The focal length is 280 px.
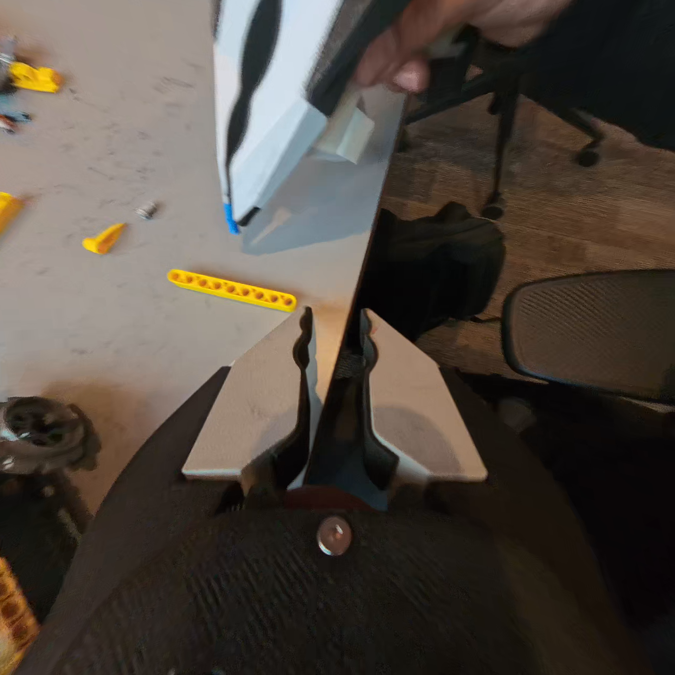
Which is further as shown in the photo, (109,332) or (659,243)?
(659,243)

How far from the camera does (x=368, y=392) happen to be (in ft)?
0.278

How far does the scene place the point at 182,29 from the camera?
206 mm

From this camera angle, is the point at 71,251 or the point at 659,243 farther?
the point at 659,243

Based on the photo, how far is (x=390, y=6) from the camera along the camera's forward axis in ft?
0.269

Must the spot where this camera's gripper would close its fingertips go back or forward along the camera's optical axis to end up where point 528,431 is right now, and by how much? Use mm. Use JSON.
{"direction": "forward", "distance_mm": 73}

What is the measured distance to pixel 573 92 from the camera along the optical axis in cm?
16.2

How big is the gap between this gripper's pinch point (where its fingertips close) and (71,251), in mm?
163

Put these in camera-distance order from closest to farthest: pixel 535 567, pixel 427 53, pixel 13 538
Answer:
pixel 535 567, pixel 13 538, pixel 427 53

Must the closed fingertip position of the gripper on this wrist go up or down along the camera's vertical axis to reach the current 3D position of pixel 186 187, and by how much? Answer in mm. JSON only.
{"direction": "up", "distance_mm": 79}

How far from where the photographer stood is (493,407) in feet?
0.829

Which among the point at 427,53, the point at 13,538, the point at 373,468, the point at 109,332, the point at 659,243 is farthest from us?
the point at 659,243

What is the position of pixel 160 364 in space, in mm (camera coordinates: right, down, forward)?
(-95, 15, 153)

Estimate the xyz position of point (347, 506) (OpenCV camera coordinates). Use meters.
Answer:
(0.004, 0.064, 0.106)

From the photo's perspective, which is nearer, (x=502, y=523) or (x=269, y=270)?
(x=502, y=523)

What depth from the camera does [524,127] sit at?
3.265 feet

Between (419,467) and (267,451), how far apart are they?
3.6 cm

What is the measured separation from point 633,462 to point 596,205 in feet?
3.683

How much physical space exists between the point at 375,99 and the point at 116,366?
9.05 inches

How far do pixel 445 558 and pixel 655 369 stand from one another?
0.760 ft

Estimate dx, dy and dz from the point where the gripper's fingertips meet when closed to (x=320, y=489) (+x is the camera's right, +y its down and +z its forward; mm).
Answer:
(-7, 78, -35)

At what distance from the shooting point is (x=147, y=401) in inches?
5.85

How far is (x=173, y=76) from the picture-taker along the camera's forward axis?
0.646 feet

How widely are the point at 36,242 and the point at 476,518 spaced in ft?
0.837

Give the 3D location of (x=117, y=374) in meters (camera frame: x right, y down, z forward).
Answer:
(-0.118, 0.020, 0.152)

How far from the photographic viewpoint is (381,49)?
0.347ft

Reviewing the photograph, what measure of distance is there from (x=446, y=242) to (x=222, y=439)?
1.370ft
